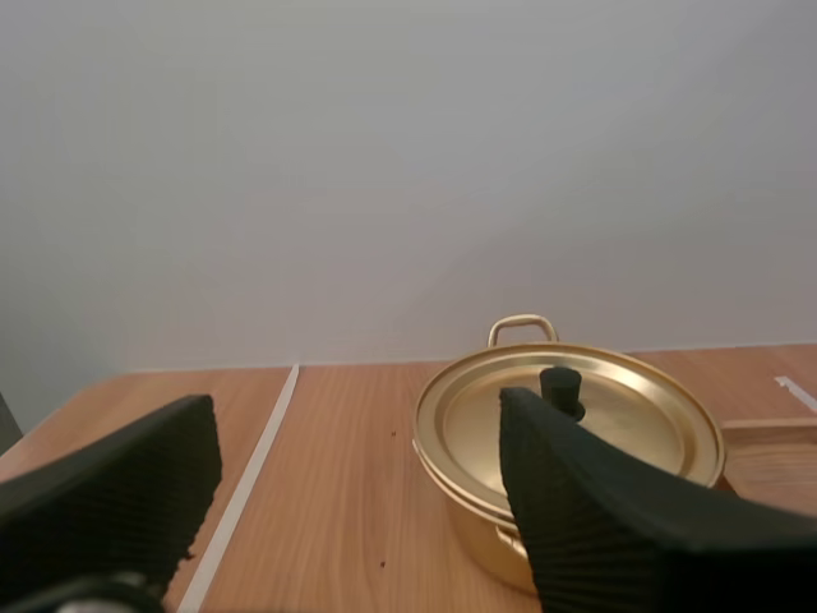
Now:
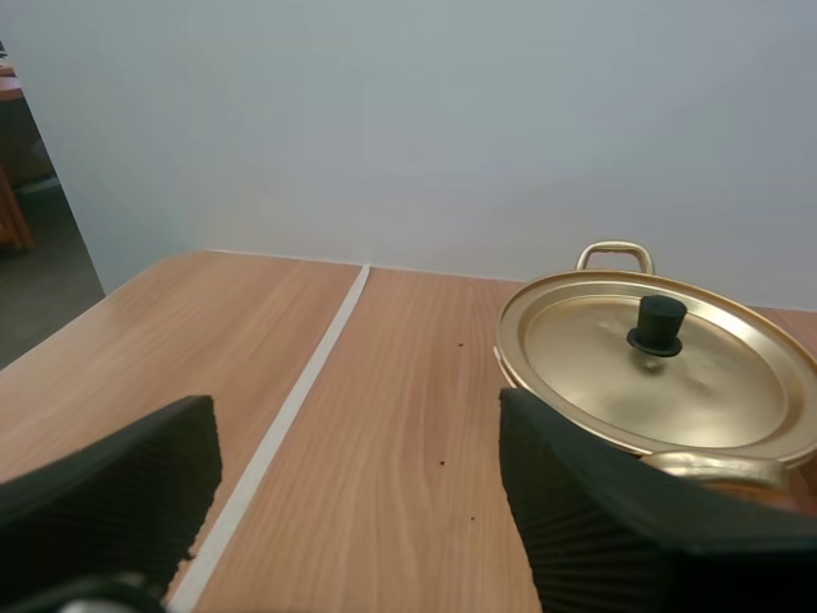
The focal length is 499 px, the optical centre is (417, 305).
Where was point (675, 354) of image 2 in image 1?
[580, 419]
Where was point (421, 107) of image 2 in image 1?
[326, 213]
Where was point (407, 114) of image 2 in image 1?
[314, 220]
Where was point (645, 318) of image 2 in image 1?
[546, 391]
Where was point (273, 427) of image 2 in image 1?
[207, 556]
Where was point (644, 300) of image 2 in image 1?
[542, 374]
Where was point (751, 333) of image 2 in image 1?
[644, 384]
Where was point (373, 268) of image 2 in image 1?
[303, 367]
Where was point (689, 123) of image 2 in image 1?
[567, 199]
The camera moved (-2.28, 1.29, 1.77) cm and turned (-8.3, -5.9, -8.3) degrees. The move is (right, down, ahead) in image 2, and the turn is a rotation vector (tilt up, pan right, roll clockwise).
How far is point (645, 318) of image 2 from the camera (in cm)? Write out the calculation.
Match in image 1: (546, 391)
Lens distortion: small
Without the rotation = (546, 391) rotated by (8.3, 5.9, 8.3) degrees = (591, 341)
Parallax in x = 591 - 645 = -54 px
Pixels from centre = 591 - 417 = 174 px
Depth = (focal length · move right - pixels from centre · move ahead) / parallax = (499 · (-2.28) - 174 · 1.77) / (-54) = (-1137.72 - 307.98) / (-54) = -1445.7 / (-54) = 26.8 cm
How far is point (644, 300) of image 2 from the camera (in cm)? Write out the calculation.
Match in image 1: (542, 374)
Lens distortion: small
Without the rotation = (542, 374) rotated by (8.3, 5.9, 8.3) degrees = (590, 324)
Parallax in x = 590 - 644 = -54 px
Pixels from centre = 590 - 417 = 173 px
Depth = (focal length · move right - pixels from centre · move ahead) / parallax = (499 · (-2.28) - 173 · 1.77) / (-54) = (-1137.72 - 306.21) / (-54) = -1443.93 / (-54) = 26.7 cm
